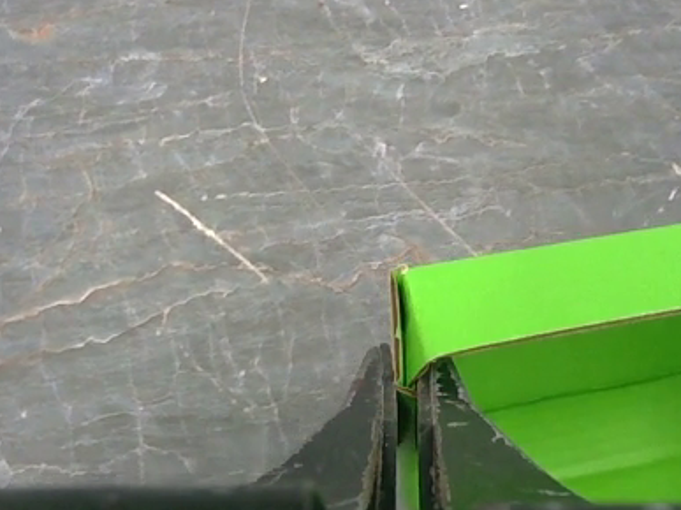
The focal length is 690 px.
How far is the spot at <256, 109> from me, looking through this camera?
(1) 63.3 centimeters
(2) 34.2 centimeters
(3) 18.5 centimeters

(2)

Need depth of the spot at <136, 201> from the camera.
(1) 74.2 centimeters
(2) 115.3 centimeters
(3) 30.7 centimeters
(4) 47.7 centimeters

(3)

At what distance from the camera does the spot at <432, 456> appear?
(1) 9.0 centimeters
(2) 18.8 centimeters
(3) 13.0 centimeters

(1)

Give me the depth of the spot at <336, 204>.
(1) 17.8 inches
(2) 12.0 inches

(2)

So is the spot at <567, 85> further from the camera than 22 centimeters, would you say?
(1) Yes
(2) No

(1)

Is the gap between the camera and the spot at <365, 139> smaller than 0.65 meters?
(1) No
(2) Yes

(2)

